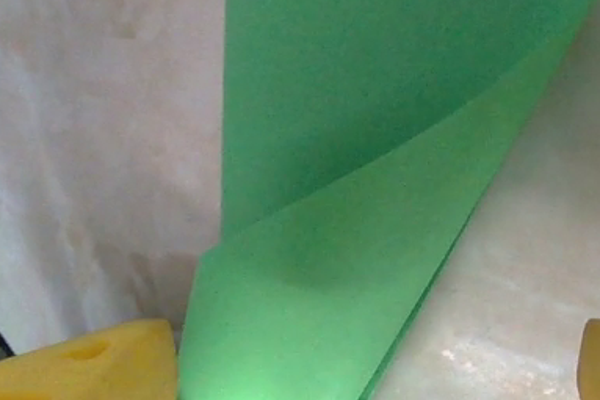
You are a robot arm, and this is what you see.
On the wrist camera, does the arm need to shift up or down to be pointed dead at the green paper at column 386, row 80? Reply in plain English.
=> Up in the wrist-cam view.
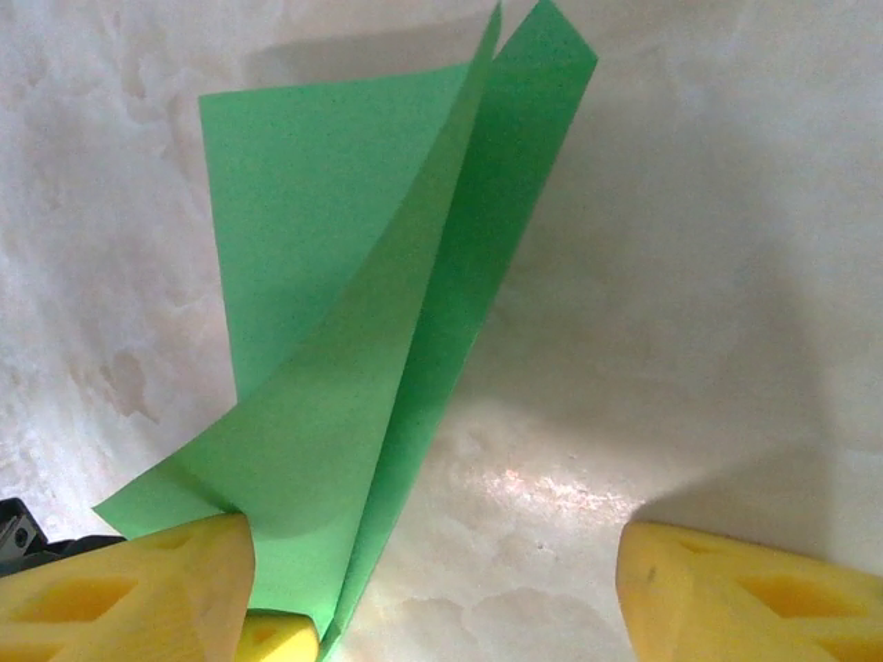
On the wrist camera, does the arm need to shift up or down to be pointed dead at the paper at column 373, row 200? Reply in plain English.
=> Up in the wrist-cam view.
